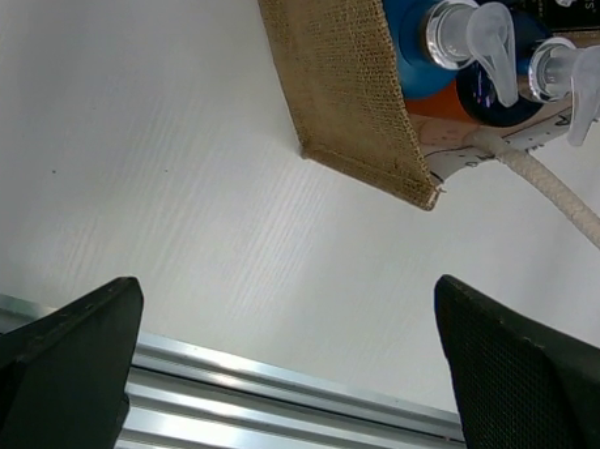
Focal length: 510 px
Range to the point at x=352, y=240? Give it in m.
0.406 m.
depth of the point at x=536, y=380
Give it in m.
0.089 m.
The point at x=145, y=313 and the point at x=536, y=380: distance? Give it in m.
0.319 m.
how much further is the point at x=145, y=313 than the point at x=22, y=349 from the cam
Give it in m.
0.278 m.
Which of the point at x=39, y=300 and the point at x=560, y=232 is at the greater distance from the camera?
The point at x=560, y=232.
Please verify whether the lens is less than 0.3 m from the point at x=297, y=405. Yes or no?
No.
